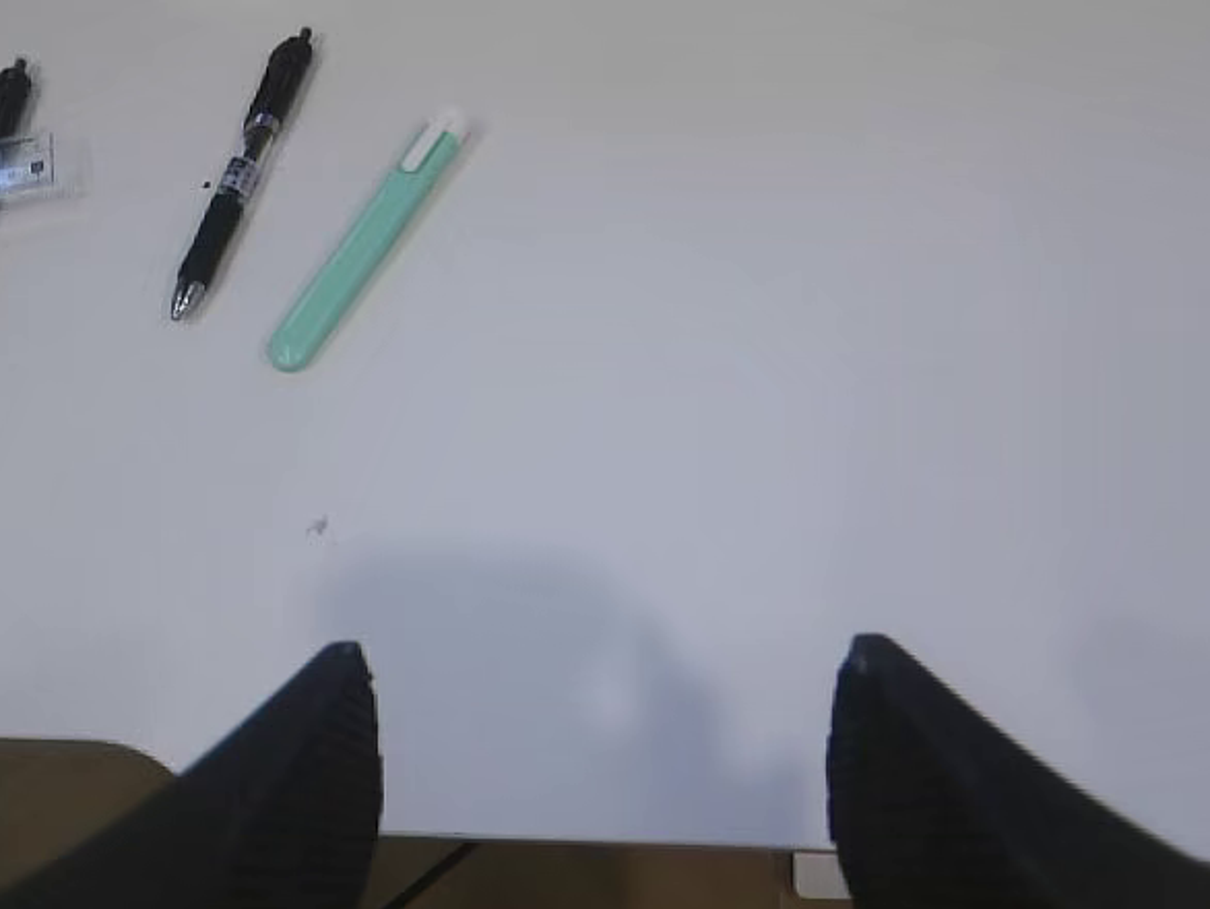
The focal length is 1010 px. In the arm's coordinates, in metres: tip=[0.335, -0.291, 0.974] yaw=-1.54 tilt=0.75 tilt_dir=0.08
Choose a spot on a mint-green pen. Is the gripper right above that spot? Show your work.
Mint-green pen: at (306, 329)
Going straight down, the gripper lands at: (618, 747)
Error right in the picture ≈ -0.110 m
Error up in the picture ≈ 0.148 m
Picture right, in the arm's axes = (cos(yaw), sin(yaw)) = (cos(-1.54), sin(-1.54)) = (0.031, -1.000)
Picture up, in the arm's axes = (-sin(yaw), cos(yaw)) = (1.000, 0.031)
Move = error right × picture right + error up × picture up = -0.110 × (0.031, -1.000) + 0.148 × (1.000, 0.031) = (0.145, 0.115) m
Goal = tip + move = (0.335, -0.291) + (0.145, 0.115) = (0.480, -0.176) m
Length of the move = √(0.145² + 0.115²) = 0.185 m
Lined up (within 0.02 m)? 0.185 ≥ 0.02, so no
